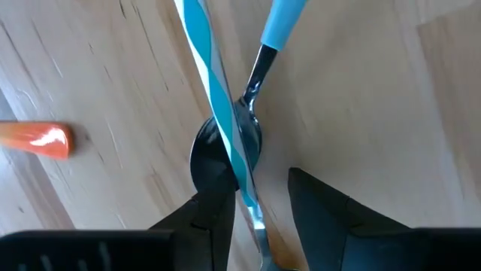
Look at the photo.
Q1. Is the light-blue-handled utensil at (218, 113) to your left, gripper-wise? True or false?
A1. True

